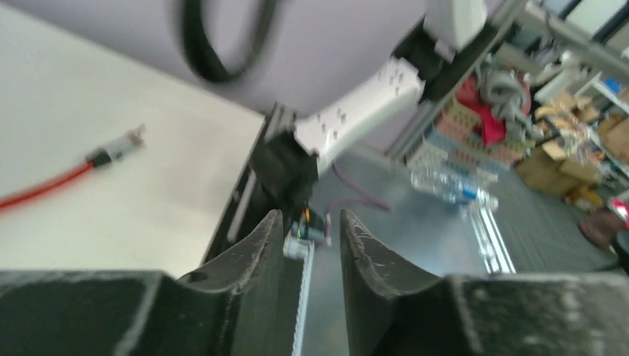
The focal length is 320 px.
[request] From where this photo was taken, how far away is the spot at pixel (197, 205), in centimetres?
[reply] 46
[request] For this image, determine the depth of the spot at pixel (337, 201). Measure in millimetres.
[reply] 593
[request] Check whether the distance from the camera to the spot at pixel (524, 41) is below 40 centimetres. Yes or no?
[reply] no
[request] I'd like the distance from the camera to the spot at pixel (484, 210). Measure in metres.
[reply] 0.78
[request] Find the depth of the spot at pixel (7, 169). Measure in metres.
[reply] 0.39
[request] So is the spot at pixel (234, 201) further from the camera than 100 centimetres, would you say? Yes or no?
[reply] no
